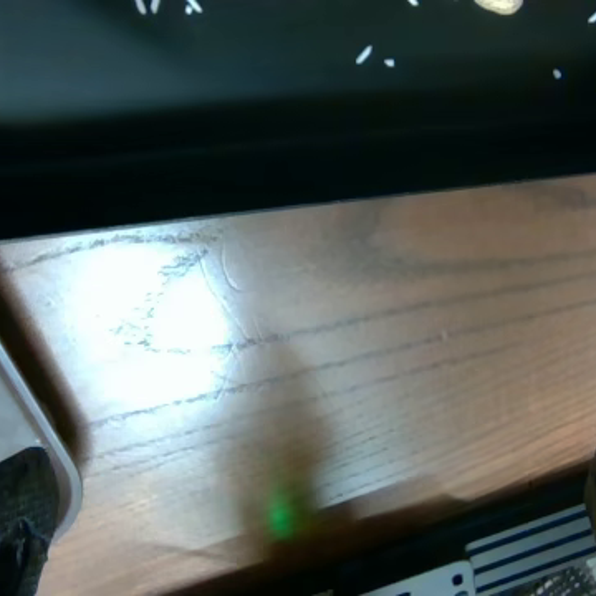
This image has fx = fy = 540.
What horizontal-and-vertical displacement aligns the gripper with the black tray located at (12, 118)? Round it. 4 inches to the left and 2 inches up
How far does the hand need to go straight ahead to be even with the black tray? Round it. 4 inches
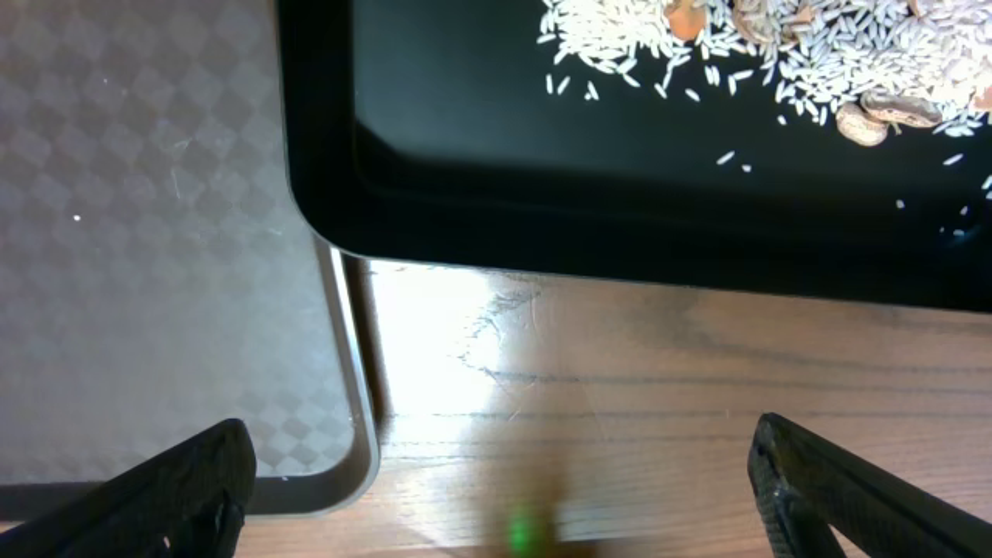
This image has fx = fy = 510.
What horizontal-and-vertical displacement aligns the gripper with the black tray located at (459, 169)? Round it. 1 inch to the left and 1 inch up
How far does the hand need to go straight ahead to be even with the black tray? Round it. 5 inches
